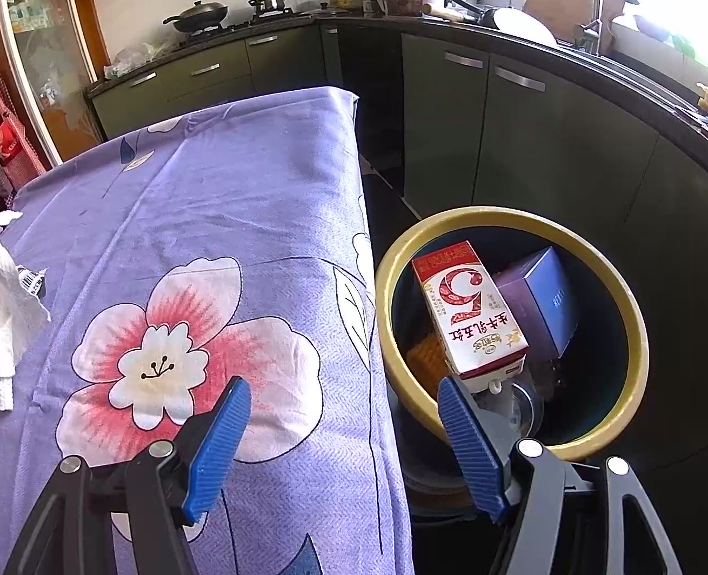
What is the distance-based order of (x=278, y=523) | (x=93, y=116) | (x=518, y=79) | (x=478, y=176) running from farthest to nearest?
(x=93, y=116)
(x=478, y=176)
(x=518, y=79)
(x=278, y=523)

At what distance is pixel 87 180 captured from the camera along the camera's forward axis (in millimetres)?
357

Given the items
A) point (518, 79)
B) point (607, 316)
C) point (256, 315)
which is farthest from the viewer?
point (518, 79)

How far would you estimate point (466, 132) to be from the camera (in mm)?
744

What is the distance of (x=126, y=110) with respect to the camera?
129.2 cm

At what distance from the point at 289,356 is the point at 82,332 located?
15.7 cm

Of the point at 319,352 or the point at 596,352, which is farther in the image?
the point at 596,352

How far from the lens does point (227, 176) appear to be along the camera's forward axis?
0.28m

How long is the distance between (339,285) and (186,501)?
0.479 ft

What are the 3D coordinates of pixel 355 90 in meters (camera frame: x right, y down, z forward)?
(0.015, -0.882, 1.316)

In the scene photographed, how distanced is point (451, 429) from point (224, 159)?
0.32 m

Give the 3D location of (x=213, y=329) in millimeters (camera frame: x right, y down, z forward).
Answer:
(-76, 22, 170)

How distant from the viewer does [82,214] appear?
287 mm

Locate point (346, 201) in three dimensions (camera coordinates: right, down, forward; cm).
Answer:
(-0.5, -6.4, 24.3)

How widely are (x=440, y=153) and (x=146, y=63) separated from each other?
64.32 inches

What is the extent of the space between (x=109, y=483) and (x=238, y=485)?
6.9 cm

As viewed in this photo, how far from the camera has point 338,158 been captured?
0.28 m

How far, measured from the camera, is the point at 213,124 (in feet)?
1.19

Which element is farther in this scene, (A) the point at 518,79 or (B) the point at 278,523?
(A) the point at 518,79

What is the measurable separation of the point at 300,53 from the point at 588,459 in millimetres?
1917

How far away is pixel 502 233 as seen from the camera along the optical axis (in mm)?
295

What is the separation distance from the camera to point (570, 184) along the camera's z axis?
0.50 meters

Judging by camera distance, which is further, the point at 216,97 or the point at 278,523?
the point at 216,97
